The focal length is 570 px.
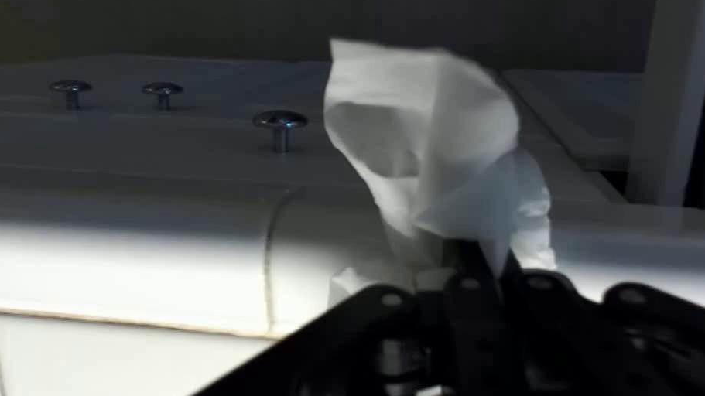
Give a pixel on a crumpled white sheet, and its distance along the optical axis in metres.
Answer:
[428,132], 0.147 metres

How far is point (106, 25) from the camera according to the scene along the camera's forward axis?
1.119 metres

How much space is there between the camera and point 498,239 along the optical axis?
0.148 meters

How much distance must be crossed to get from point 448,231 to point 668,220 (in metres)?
0.093

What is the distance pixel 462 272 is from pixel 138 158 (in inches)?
8.54

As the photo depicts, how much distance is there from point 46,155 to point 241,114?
157 mm

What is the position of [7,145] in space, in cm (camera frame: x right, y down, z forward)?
(-19.3, -3.0, 32.6)

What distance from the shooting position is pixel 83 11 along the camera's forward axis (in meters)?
1.119

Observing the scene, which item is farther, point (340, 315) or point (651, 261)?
point (651, 261)

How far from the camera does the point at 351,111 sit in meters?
0.153

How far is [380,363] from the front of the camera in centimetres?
12.1

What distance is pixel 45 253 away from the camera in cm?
20.0

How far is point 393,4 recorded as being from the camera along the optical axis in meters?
1.039

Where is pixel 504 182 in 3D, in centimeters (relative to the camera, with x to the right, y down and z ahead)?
(4.0, -0.4, 14.7)

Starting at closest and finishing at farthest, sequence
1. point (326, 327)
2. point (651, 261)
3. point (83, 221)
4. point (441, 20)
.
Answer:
point (326, 327)
point (651, 261)
point (83, 221)
point (441, 20)

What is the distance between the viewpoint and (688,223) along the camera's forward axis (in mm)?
188

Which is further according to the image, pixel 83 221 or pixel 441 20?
pixel 441 20
